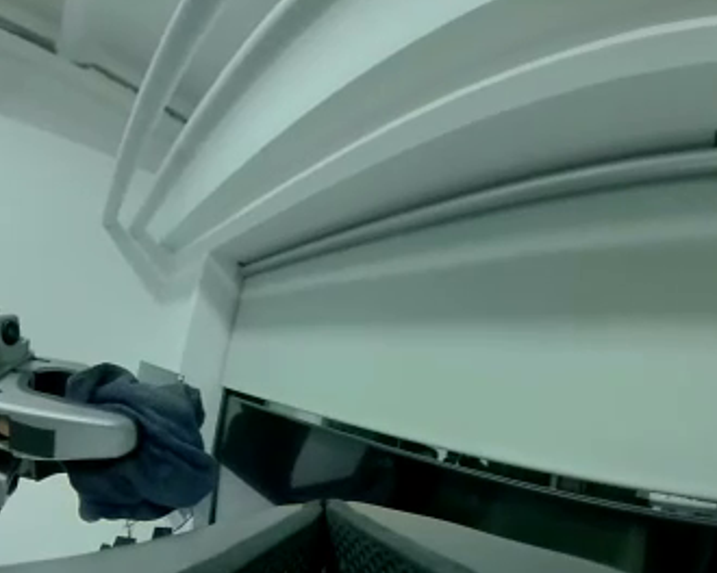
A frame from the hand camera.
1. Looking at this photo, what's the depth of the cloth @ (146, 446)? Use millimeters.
157 millimeters or so.
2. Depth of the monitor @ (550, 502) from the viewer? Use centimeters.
Somewhere near 16.9 centimeters.
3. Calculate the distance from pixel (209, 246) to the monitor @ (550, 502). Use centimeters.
I'd say 168.2 centimeters.
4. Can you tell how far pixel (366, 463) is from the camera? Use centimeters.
27.4 centimeters or so.
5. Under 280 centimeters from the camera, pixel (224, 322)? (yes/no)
Yes
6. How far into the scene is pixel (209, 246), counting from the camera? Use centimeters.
Depth: 156.7 centimeters.
